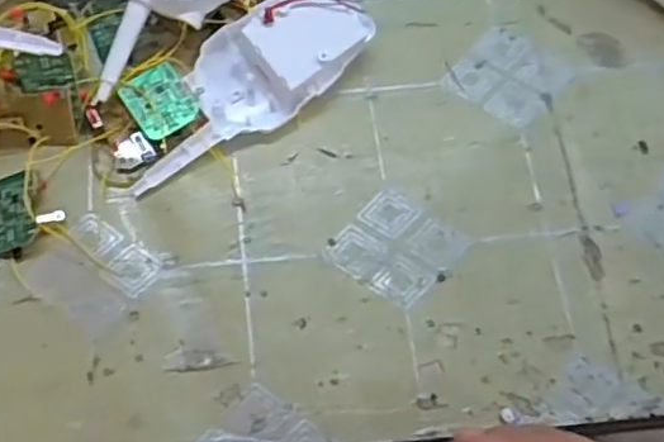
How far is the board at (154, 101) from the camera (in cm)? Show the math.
Opposite edges: (135, 71), (175, 135)
Real span ≈ 4.3 cm
Apparent span = sqrt((175 - 135)^2 + (135 - 71)^2) = 75 px
Focal length ≈ 740 px
Depth = focal length * real span / apparent span = 740 * 4.3 / 75 = 42.4 cm
